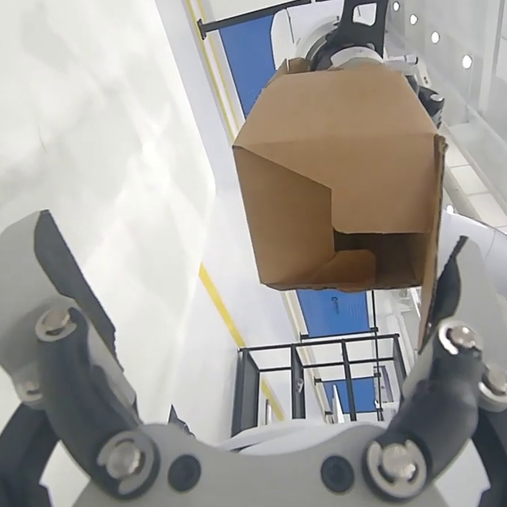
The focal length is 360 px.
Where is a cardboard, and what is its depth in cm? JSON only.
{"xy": [338, 157], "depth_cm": 13.0}
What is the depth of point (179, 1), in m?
2.496
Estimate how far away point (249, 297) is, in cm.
305.7
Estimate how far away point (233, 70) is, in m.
3.100
